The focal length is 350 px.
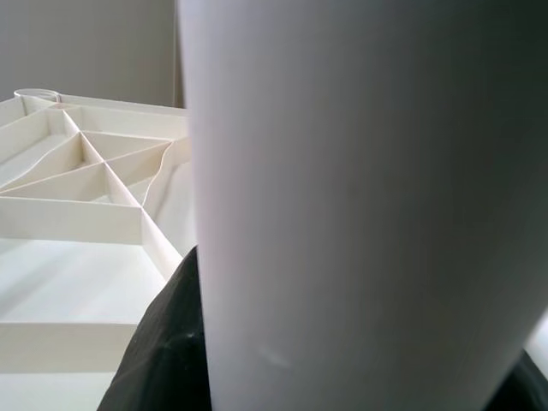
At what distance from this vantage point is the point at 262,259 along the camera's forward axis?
2.34 inches

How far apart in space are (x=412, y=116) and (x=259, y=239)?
0.100 ft

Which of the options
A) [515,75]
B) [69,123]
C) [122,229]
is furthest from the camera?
[69,123]

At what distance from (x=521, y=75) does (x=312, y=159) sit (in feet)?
0.098

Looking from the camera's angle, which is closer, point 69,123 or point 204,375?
point 204,375

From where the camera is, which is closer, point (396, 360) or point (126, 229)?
point (396, 360)

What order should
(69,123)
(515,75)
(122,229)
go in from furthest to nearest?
(69,123) → (122,229) → (515,75)

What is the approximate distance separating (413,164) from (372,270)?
18 millimetres

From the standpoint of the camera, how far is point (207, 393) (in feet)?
0.212

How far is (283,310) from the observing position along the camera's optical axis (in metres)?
0.060

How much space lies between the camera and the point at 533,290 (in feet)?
0.206

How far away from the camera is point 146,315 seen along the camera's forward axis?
0.073 meters

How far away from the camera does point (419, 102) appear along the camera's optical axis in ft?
0.155

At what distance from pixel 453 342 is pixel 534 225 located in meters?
0.024

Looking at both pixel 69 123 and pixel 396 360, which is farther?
pixel 69 123

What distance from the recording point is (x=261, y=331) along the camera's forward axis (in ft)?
0.205

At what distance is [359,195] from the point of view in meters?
0.052

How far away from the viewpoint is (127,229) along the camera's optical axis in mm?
242

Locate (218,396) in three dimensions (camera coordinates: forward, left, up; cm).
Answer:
(6.7, 1.1, -3.8)

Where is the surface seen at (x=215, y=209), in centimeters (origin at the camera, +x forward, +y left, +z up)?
(6.2, 1.0, -0.2)

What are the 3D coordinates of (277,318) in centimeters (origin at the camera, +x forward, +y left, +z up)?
(6.1, -0.1, -2.1)
